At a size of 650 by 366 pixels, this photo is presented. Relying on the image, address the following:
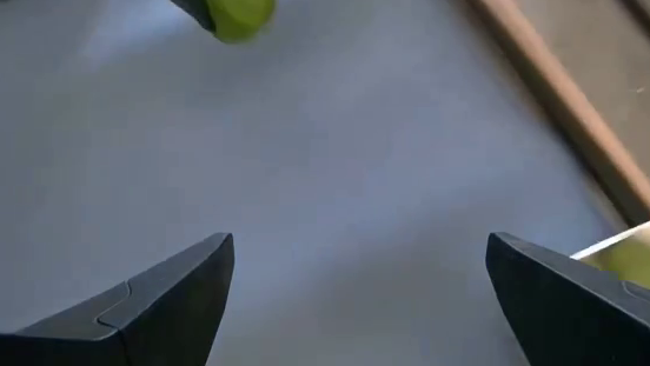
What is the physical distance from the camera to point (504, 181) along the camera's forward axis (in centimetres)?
35.0

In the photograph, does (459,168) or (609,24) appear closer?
(459,168)

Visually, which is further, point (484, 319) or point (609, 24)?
point (609, 24)

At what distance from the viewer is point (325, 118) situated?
370 mm

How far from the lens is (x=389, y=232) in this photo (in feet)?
1.116

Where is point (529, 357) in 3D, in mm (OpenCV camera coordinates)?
(48, 41, 87)

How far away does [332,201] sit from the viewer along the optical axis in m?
0.349

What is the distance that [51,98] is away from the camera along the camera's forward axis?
38.0cm

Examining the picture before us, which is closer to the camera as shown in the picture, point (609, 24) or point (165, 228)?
point (165, 228)

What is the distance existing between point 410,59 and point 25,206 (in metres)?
0.391

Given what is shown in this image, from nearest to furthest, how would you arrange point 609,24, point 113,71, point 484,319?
point 484,319 < point 113,71 < point 609,24

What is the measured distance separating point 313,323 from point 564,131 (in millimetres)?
297

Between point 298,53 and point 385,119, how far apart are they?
11.2 centimetres

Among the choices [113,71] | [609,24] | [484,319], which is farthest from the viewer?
[609,24]

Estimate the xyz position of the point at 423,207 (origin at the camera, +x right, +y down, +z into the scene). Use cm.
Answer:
(9.0, 2.3, 34.5)

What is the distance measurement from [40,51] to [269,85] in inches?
9.33

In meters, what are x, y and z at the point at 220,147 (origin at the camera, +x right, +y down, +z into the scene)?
(-0.098, -0.033, 0.364)

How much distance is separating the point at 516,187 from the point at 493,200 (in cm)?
2.5

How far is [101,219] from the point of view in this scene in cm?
34.7

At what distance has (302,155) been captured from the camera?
0.361m

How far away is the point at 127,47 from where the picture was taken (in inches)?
15.46

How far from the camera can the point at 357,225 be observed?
342 millimetres

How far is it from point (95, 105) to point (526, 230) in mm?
426
